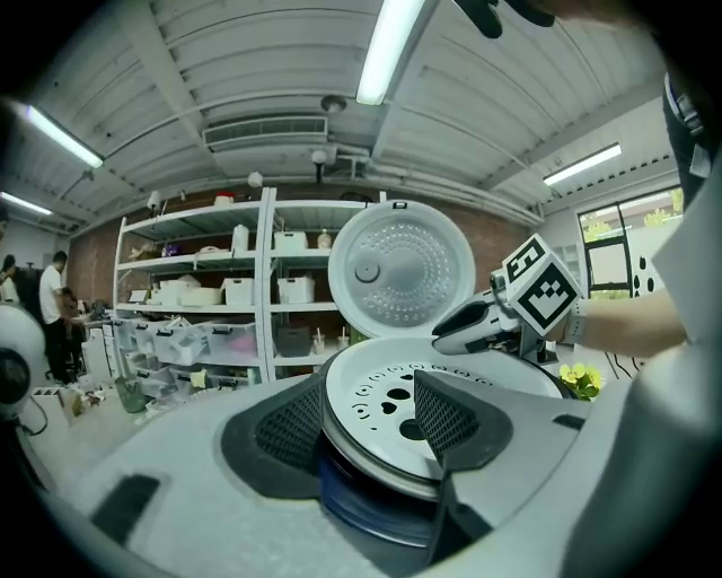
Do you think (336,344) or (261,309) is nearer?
(261,309)

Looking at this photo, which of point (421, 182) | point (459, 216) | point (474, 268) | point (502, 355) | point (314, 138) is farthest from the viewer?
point (459, 216)

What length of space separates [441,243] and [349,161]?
2.048 metres

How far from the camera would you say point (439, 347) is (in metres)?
0.226

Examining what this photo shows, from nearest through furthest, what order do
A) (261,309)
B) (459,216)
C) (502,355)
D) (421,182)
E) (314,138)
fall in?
1. (502,355)
2. (261,309)
3. (314,138)
4. (421,182)
5. (459,216)

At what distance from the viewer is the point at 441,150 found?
174.2cm

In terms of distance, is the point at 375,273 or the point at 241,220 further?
the point at 241,220

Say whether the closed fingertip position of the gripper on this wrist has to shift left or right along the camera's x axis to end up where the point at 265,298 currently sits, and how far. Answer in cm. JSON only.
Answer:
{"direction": "left", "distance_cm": 77.8}

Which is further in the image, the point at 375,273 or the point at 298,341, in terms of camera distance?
the point at 298,341

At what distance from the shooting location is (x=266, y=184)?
172.1 centimetres

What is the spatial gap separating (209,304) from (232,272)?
2.071ft

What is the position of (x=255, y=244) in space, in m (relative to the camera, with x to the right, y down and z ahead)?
(-1.175, -0.474, 1.577)

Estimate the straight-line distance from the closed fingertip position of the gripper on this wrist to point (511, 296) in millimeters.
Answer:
146

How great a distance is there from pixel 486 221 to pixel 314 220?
291.8 centimetres

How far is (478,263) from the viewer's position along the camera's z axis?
2.493 metres

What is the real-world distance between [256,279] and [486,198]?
10.207ft

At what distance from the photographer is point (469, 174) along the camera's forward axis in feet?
7.014

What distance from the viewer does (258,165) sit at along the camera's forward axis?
1.450 metres

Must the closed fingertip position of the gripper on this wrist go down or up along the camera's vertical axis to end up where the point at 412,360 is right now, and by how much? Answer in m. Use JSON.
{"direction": "down", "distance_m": 0.054}

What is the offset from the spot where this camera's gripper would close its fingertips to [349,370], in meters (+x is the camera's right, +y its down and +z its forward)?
(-0.030, 0.044, 0.082)

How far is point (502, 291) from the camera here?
183 millimetres

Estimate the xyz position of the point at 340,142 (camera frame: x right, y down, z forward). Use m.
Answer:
(-0.323, -1.732, 1.637)

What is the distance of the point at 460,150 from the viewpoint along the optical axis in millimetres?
1686

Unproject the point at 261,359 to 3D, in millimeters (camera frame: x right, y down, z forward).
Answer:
(-812, 536, 1129)

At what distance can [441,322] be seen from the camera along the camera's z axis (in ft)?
0.859

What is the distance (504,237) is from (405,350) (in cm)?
374.9

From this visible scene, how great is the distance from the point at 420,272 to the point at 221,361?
153.9 cm
